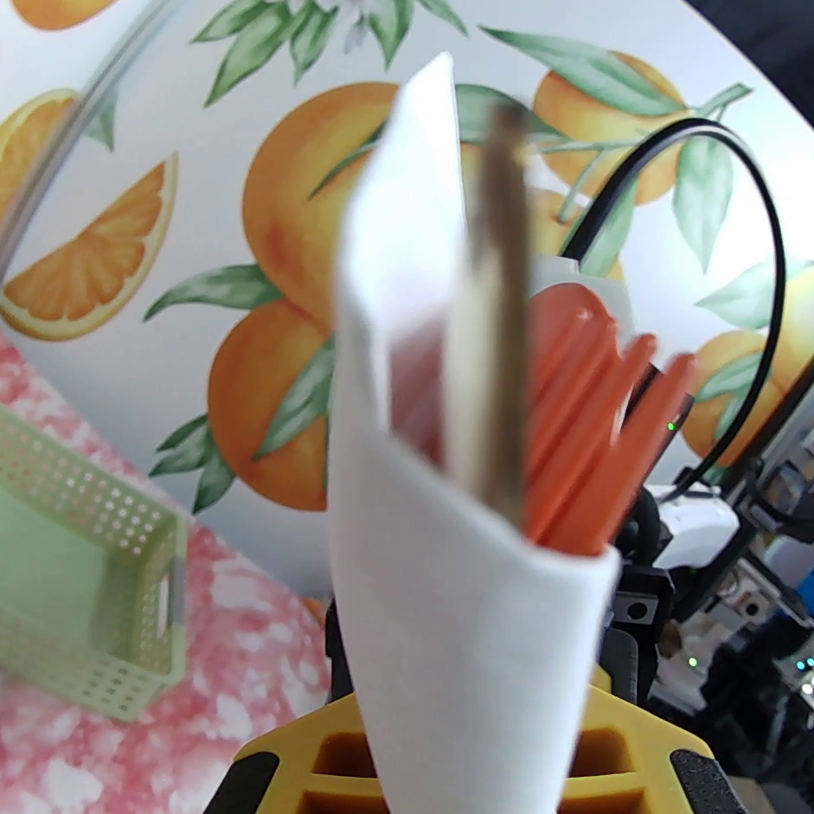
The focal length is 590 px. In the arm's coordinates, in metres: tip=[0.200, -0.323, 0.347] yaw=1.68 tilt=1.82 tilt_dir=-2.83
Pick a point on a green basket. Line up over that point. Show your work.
Green basket: at (51, 657)
Spot straight below the gripper: below the image
Offset right in the image ~ -0.111 m
Offset up in the image ~ 0.174 m
Image right, in the arm's axes = (cos(yaw), sin(yaw)) = (cos(1.68), sin(1.68)) = (-0.109, 0.994)
Image up, in the arm's axes = (-sin(yaw), cos(yaw)) = (-0.994, -0.109)
Move = offset right * image right + offset up * image up = -0.111 * (-0.109, 0.994) + 0.174 * (-0.994, -0.109) = (-0.161, -0.129) m
New position = tip + move = (0.200, -0.323) + (-0.161, -0.129) = (0.039, -0.452) m
Distance to move = sqrt((-0.161)**2 + (-0.129)**2) = 0.206 m
Lined up before moving (within 0.02 m)? 0.206 >= 0.02, so no
